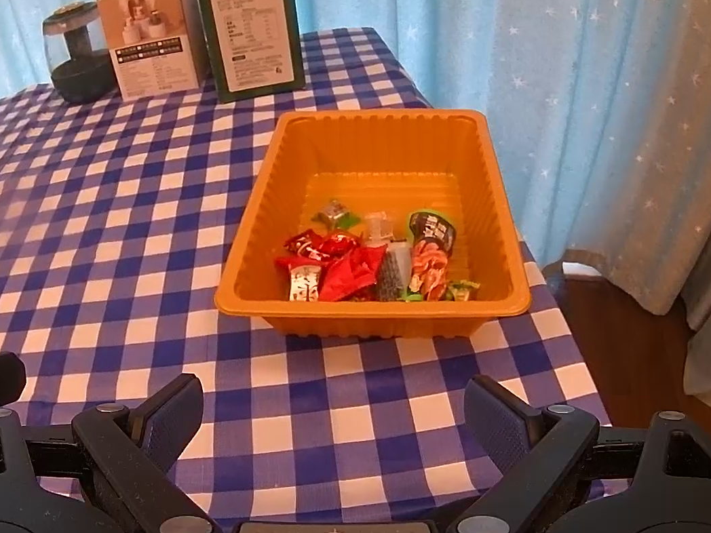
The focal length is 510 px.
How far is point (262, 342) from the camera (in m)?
0.39
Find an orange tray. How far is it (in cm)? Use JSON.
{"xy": [397, 163], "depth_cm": 52.8}
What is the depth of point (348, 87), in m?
0.69
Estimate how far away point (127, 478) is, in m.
0.07
